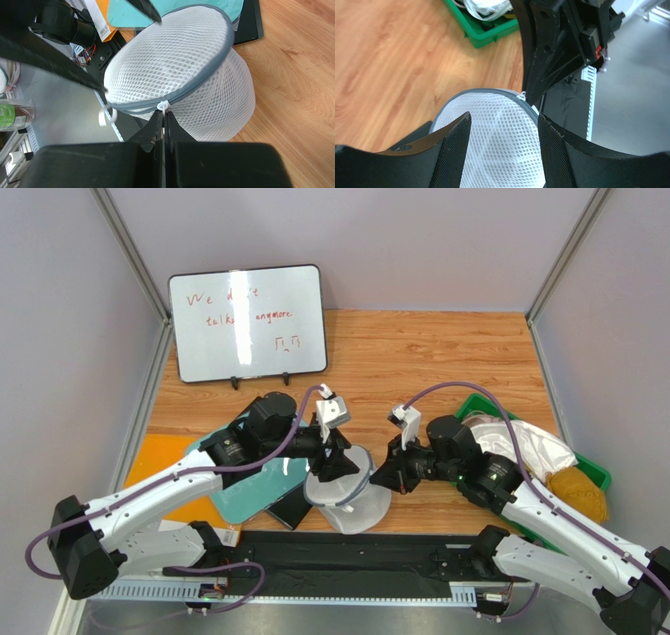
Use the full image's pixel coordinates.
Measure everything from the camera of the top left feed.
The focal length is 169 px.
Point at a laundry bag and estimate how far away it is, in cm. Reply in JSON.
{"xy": [173, 67], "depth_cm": 13.9}
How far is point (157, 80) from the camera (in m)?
0.141
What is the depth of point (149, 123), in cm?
10.7
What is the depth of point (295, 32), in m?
0.242
